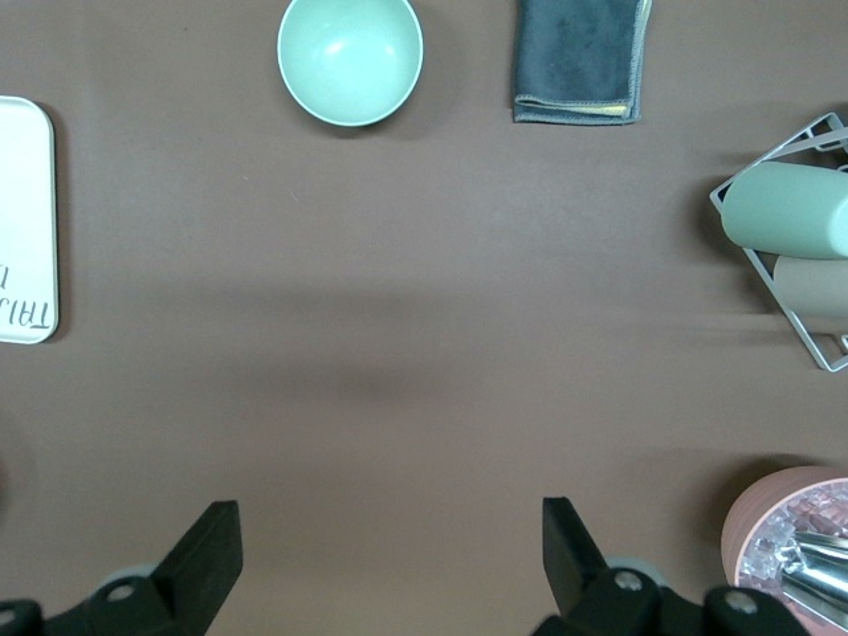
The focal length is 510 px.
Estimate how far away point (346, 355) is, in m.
0.568
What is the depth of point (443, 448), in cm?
57.6
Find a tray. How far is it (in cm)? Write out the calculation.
Pixel: (28, 195)
Opposite edges: (29, 101), (29, 343)
Size in the image = 343 - 101 = 242 px
Actual size ≈ 26.6 cm
Depth = focal length * actual size / size in the image = 510 * 26.6 / 242 = 56.1 cm
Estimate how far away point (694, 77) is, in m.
0.504
